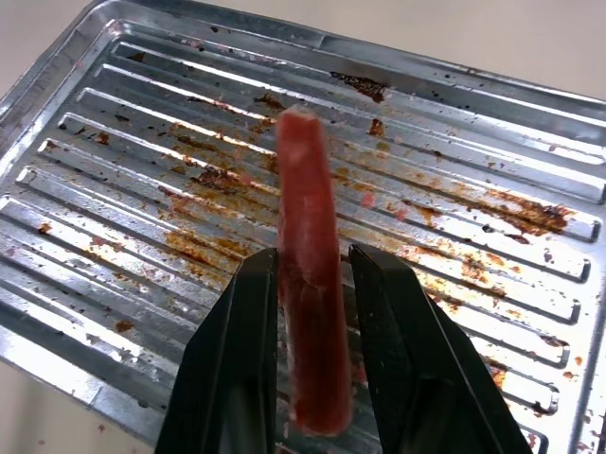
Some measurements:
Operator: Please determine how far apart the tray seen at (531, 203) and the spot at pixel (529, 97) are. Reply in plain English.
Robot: ~3.7 cm
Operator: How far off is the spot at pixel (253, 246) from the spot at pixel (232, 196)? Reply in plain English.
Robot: Approximately 1.9 cm.
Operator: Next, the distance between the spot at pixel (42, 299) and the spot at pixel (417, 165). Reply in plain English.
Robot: About 12.8 cm apart.
